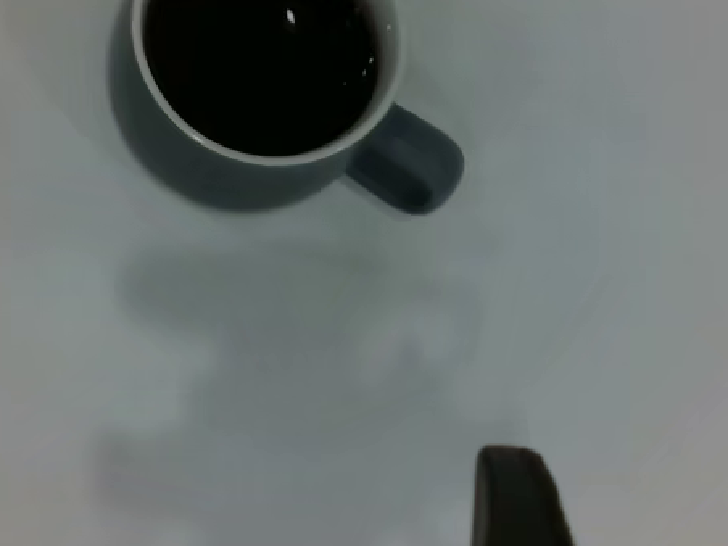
The distance separating the surface at x=620, y=506 and the surface at x=290, y=512 is roughly 13.8 centimeters.
The estimated depth of the surface at x=100, y=519 from the camera is 35.2 centimeters.
The distance of the surface at x=495, y=163 from the surface at x=100, y=519 is about 20.7 centimeters.
Between the surface at x=545, y=8 and the surface at x=590, y=301, the distance is 12.5 centimeters.
The z-distance from the camera to the surface at x=495, y=163 is 40.5 centimeters.
